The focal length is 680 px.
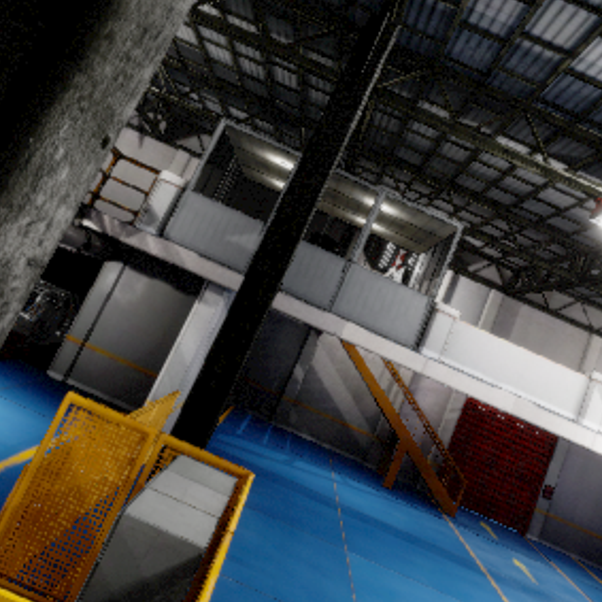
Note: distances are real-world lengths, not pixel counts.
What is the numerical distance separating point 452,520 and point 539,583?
4142mm

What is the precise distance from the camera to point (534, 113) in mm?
12026

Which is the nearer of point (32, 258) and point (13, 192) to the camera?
point (13, 192)

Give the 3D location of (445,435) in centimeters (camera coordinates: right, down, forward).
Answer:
(563, 486, 2688)

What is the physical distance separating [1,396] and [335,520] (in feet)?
25.7

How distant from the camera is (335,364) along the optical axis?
27.2m

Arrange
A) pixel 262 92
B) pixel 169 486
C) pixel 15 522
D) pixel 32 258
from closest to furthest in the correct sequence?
pixel 32 258 → pixel 169 486 → pixel 15 522 → pixel 262 92

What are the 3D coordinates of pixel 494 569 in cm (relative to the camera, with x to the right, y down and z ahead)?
(527, 690, 1935)

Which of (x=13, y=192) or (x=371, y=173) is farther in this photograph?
(x=371, y=173)

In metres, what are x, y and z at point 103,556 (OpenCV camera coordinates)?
(-1.23, 1.56, 4.96)

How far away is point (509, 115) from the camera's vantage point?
39.7 feet

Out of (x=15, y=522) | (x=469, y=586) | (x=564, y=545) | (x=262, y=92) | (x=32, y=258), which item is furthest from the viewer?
(x=564, y=545)

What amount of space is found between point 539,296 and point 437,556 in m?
12.8

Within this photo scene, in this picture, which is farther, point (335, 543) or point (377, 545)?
point (377, 545)

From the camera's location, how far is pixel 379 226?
19.4 meters

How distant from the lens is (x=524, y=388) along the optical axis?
49.5 ft

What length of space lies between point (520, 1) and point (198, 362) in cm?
1069

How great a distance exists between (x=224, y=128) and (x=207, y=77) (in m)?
4.88

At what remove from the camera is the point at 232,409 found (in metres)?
26.5

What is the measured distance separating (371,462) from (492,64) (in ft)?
61.2

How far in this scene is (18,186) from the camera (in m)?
1.19

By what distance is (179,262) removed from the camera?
1521 centimetres

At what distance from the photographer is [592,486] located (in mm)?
26927
